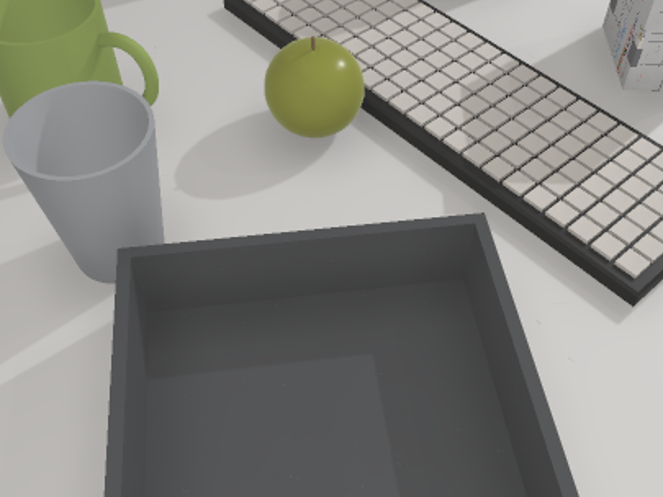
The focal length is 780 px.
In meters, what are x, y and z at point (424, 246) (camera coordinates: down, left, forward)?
(-0.001, -0.057, 0.473)

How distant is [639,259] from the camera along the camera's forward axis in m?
0.50

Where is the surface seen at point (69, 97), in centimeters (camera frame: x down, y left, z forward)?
(-9.0, 15.5, 47.1)

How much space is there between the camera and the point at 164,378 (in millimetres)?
459

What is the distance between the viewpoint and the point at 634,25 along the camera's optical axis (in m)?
0.61

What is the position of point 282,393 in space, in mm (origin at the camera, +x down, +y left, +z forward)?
(84, 28, 452)

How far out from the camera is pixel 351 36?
648 millimetres

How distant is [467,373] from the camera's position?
45.9 centimetres

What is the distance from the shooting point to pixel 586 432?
0.44 m

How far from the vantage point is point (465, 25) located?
68.7 centimetres

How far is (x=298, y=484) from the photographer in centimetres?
41.6

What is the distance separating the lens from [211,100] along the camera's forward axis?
2.045 feet
